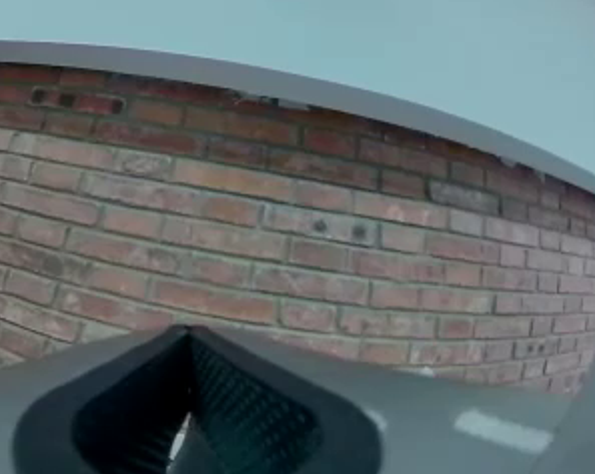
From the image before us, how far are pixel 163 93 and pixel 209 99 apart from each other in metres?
0.096

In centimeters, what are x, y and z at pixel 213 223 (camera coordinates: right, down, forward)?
(-15.1, -2.4, 54.1)

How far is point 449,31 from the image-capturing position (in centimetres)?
55.9

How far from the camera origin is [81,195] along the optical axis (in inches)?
18.21

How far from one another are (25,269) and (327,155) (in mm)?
645

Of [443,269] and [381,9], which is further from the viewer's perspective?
[443,269]

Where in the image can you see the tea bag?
(177, 433)

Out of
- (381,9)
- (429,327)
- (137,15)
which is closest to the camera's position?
(137,15)

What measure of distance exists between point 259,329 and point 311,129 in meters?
0.401

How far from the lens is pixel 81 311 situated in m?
0.461

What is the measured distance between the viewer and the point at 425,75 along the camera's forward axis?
0.527 m

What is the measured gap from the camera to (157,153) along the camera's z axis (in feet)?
1.673

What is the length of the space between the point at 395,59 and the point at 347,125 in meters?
0.165

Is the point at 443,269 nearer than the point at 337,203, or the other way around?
the point at 337,203

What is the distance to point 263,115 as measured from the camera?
0.573 metres

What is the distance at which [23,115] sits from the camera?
0.415m

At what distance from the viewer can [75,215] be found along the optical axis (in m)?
0.458

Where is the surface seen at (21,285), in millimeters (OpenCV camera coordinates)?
(-508, 118, 420)
